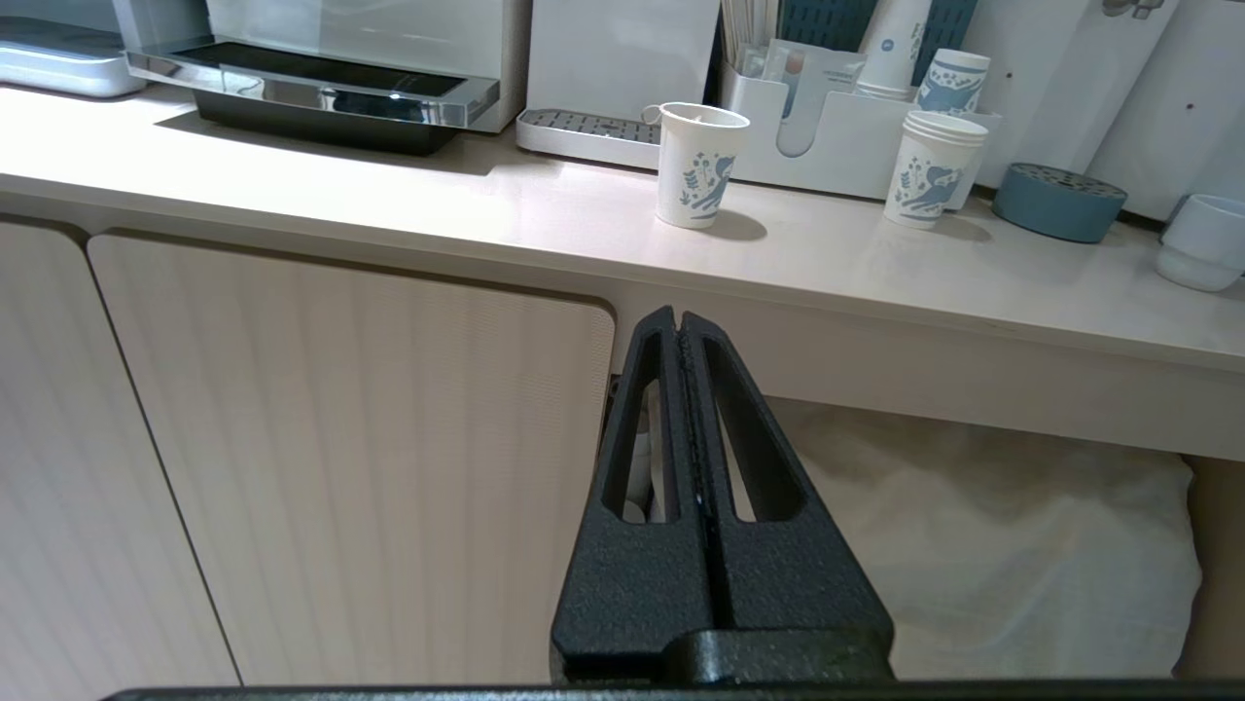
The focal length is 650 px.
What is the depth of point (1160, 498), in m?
0.818
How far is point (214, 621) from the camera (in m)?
0.744
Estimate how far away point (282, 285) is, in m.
0.490
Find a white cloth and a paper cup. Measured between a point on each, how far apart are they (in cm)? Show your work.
White cloth: at (1017, 532), depth ≈ 76.2 cm
Paper cup: at (948, 93), depth ≈ 65.6 cm
Gap across the image ≈ 49.8 cm
Depth gap = 76.2 − 65.6 = 10.6 cm
Total distance = √(gap across the image² + depth gap²) = √(49.8² + 10.6²) = 50.9 cm
